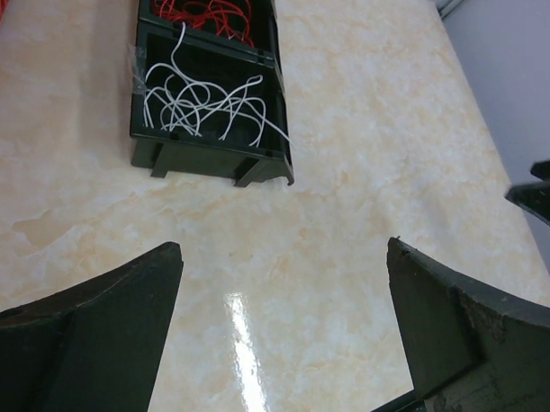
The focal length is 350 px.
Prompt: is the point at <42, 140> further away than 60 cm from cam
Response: No.

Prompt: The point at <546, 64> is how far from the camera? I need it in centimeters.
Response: Looks like 68.0 cm.

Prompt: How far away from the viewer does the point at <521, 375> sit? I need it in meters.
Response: Close to 0.063 m.

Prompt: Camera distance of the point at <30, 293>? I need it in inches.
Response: The depth is 11.1 in.

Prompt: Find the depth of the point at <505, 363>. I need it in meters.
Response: Somewhere near 0.068 m.

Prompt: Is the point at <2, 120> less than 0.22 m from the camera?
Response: No.

